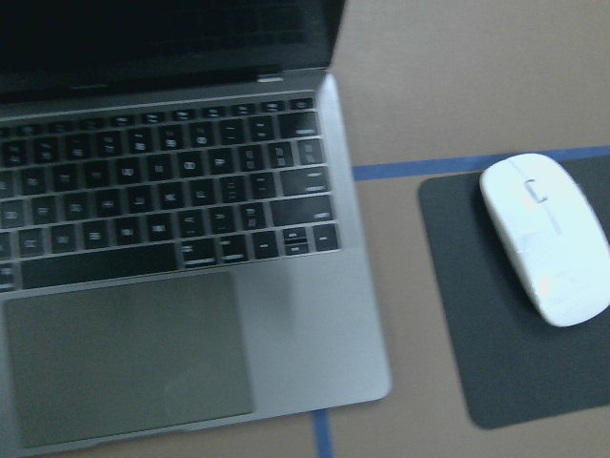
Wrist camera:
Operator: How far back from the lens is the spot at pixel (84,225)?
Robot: 267 mm.
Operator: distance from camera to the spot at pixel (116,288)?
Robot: The spot at pixel (116,288) sits about 265 mm away.
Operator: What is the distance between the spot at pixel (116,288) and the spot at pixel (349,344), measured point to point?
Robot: I'd say 144 mm.
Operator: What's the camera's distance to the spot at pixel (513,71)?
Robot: Roughly 305 mm from the viewpoint.
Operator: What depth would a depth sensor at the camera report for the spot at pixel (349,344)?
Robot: Estimated at 271 mm.
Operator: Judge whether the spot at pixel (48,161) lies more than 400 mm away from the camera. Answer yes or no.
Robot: No.
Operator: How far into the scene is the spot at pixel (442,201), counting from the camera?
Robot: Roughly 290 mm from the viewpoint.
